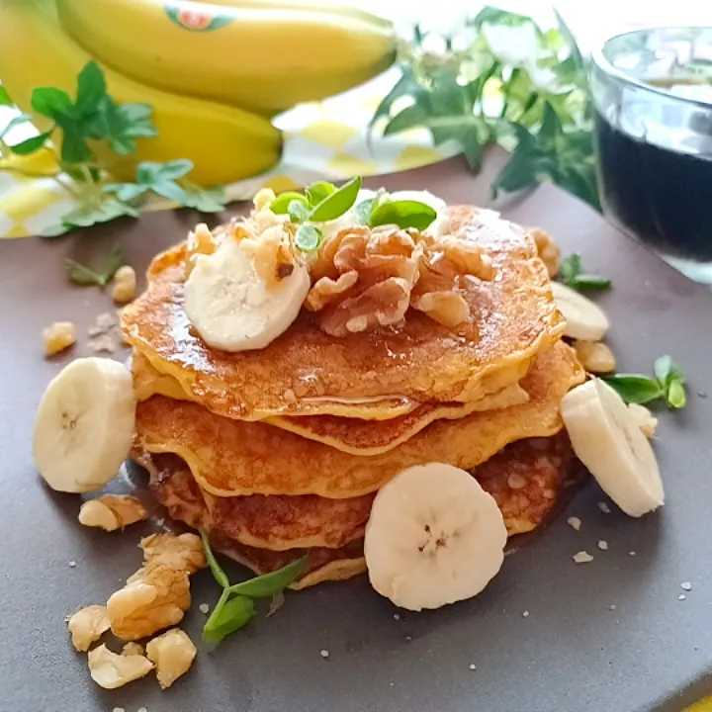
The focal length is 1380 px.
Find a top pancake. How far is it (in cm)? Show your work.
Location: (365, 354)
Edge pixels: (154, 366), (561, 321)
Apparent span = √((561 − 154)² + (366 − 321)²) = 409 px
Physical span ≈ 9.7 cm
Distance = focal length × physical span / apparent span = 1380 × 9.7 / 409 = 32.7 cm
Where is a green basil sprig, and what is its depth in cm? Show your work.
Location: (242, 594)
Edge pixels: (203, 627), (305, 556)
Apparent span = √((305 − 203)² + (627 − 556)²) = 124 px
Physical span ≈ 2.8 cm
Distance = focal length × physical span / apparent span = 1380 × 2.8 / 124 = 31.2 cm
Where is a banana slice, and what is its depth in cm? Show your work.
Location: (433, 538)
Edge pixels: (396, 603), (467, 473)
Apparent span = √((467 − 396)² + (603 − 473)²) = 148 px
Physical span ≈ 3.4 cm
Distance = focal length × physical span / apparent span = 1380 × 3.4 / 148 = 31.7 cm
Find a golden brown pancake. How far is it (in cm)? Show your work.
Location: (333, 468)
Edge pixels: (139, 448), (559, 416)
Apparent span = √((559 − 139)² + (448 − 416)²) = 421 px
Physical span ≈ 9.9 cm
Distance = focal length × physical span / apparent span = 1380 × 9.9 / 421 = 32.5 cm
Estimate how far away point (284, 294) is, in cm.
32.5
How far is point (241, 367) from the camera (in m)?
0.323
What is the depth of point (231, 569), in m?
0.323
